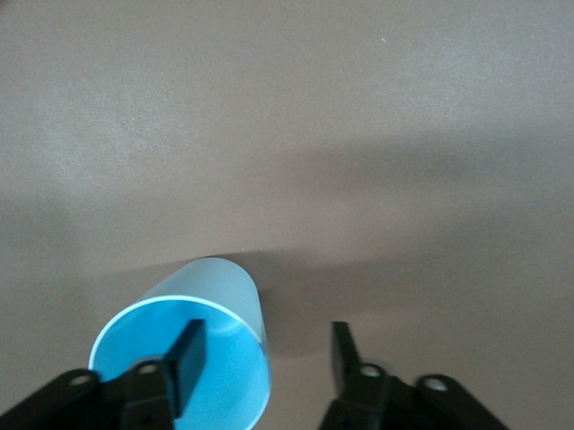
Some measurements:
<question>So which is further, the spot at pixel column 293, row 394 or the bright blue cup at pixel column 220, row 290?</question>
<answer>spot at pixel column 293, row 394</answer>
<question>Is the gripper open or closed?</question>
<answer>The gripper is open.</answer>
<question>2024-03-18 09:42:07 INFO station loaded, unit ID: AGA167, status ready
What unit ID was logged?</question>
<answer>AGA167</answer>
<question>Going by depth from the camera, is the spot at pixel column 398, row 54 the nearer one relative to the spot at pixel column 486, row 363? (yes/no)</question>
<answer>Yes.</answer>
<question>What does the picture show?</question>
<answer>A light blue cup lies on its side on a plain greyish surface, with two black gripper fingers at the bottom of the view.</answer>
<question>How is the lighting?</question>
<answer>Dim, with soft shadows</answer>
